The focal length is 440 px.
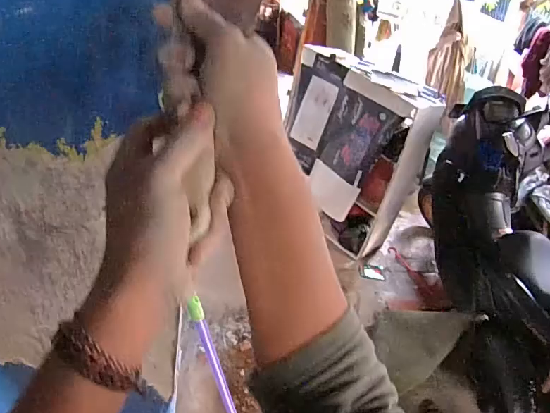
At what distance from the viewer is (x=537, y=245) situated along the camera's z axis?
1.479 metres

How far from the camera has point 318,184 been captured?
7.200 feet

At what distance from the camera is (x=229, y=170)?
0.868 ft

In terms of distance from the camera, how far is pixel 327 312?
0.903ft

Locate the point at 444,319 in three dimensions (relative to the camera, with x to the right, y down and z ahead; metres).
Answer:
(0.705, 0.435, 1.636)

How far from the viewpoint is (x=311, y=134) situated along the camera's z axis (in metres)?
2.188

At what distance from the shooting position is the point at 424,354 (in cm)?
164.5

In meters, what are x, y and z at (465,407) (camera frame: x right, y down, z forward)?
(0.829, 0.796, 1.551)

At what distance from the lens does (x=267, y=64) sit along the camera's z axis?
0.262 m

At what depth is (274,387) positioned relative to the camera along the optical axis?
276 mm

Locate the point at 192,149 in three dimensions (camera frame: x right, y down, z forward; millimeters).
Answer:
(-46, -33, 244)

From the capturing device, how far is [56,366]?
0.203m
